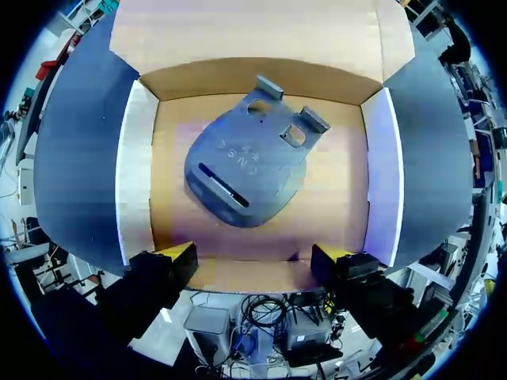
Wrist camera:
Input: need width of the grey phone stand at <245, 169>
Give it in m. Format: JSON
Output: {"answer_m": 0.069}
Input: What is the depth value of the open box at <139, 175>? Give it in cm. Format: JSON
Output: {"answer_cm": 11.0}
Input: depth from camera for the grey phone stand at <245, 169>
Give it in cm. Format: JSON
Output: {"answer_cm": 9.9}
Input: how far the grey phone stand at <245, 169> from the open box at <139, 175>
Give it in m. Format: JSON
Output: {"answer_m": 0.086}
